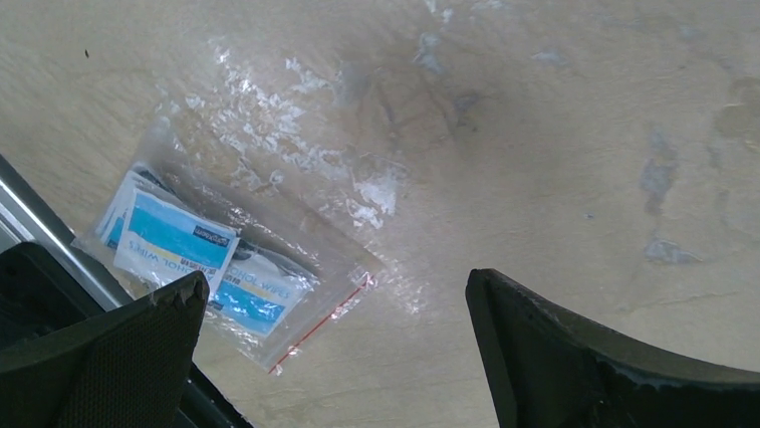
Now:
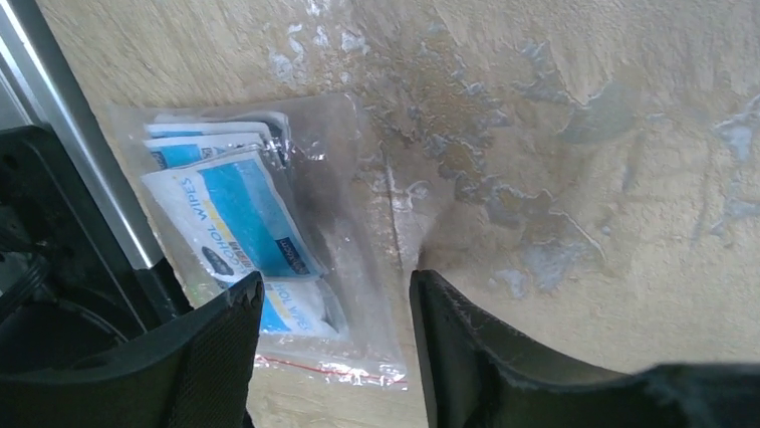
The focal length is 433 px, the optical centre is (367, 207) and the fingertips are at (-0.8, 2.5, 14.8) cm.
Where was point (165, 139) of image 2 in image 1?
[109, 225]
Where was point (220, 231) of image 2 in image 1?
[169, 258]
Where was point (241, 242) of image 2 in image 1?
[186, 255]
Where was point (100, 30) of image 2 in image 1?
[48, 159]
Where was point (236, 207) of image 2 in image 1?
[158, 232]
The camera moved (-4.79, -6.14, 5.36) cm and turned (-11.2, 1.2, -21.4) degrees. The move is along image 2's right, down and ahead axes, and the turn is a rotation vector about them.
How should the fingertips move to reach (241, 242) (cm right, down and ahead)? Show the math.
Match in image 1: (186, 255)
Lens distortion: small
Without the rotation = (186, 255) rotated by (11.2, -1.2, 21.4) degrees = (184, 99)
Parallax in y = 99 − 242 = -143 px
Pixels from centre = 99 − 207 = -108 px
Depth = (focal length × move down − pixels from centre × move ahead) / parallax = (433 × (-6.14) − (-108) × 5.36) / (-143) = (-2658.62 − (-578.88)) / (-143) = -2079.74 / (-143) = 14.5 cm
Right of the camera = (x − centre x) × depth / focal length = (241 − 367) × 14.5 / 433 = -4.2 cm
Down from the camera = (y − centre y) × depth / focal length = (242 − 207) × 14.5 / 433 = 1.2 cm
Offset = (right, down, depth) − fingertips = (-4.2, 1.2, 14.5) − (-0.8, 2.5, 14.8) = (-3.4, -1.3, -0.3) cm
Between the fingers? maybe
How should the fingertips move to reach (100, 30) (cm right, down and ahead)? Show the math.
Match in image 1: (48, 159)
Lens distortion: small
Without the rotation = (48, 159) rotated by (11.2, -1.2, 21.4) degrees = (70, -57)
Parallax in y = -57 − 30 = -87 px
Pixels from centre = -57 − 207 = -264 px
Depth = (focal length × move down − pixels from centre × move ahead) / parallax = (433 × (-6.14) − (-264) × 5.36) / (-87) = (-2658.62 − (-1415.04)) / (-87) = -1243.58 / (-87) = 14.3 cm
Right of the camera = (x − centre x) × depth / focal length = (100 − 367) × 14.3 / 433 = -8.8 cm
Down from the camera = (y − centre y) × depth / focal length = (30 − 207) × 14.3 / 433 = -5.8 cm
Offset = (right, down, depth) − fingertips = (-8.8, -5.8, 14.3) − (-0.8, 2.5, 14.8) = (-8.0, -8.3, -0.5) cm
Between the fingers? no
